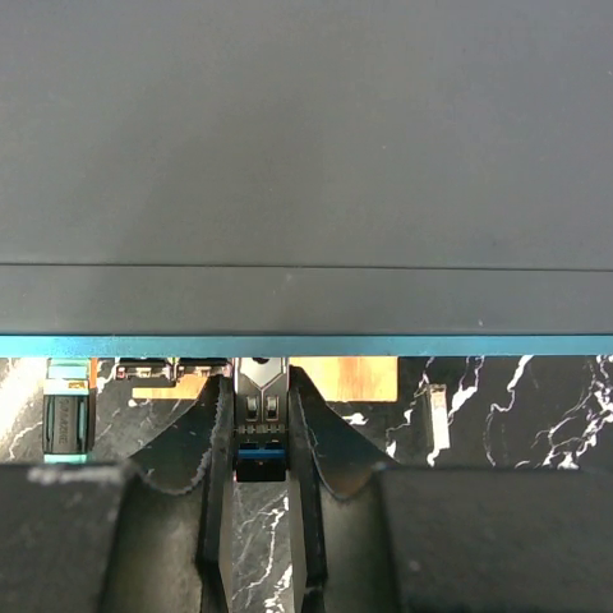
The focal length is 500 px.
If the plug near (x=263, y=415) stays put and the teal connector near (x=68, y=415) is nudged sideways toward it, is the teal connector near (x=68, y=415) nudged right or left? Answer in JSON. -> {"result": "right"}
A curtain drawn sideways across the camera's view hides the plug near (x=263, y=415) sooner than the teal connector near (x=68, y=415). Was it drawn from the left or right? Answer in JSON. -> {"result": "right"}
